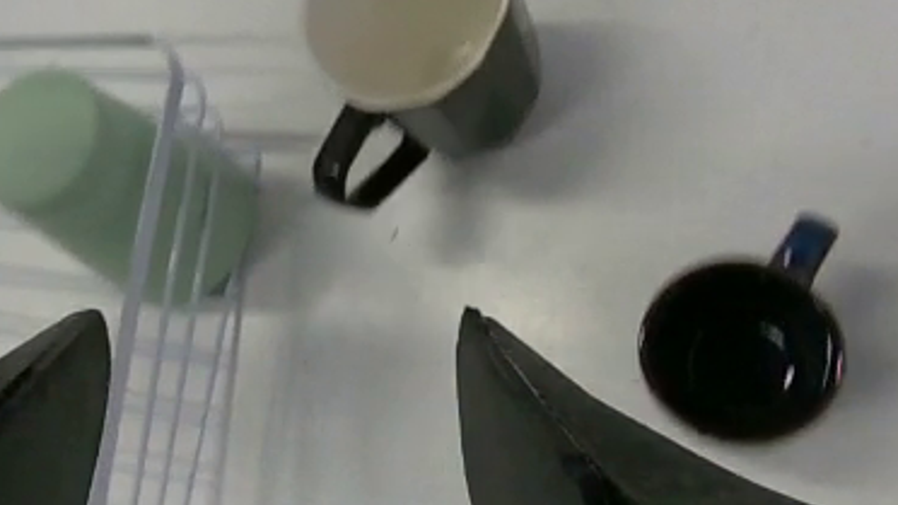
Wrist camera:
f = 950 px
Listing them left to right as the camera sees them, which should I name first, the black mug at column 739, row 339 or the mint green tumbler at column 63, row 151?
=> the mint green tumbler
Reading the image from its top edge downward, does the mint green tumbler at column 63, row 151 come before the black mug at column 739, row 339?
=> yes
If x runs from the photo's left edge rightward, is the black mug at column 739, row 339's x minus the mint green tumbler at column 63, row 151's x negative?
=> no
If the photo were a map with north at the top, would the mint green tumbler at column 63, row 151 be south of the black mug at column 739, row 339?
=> no
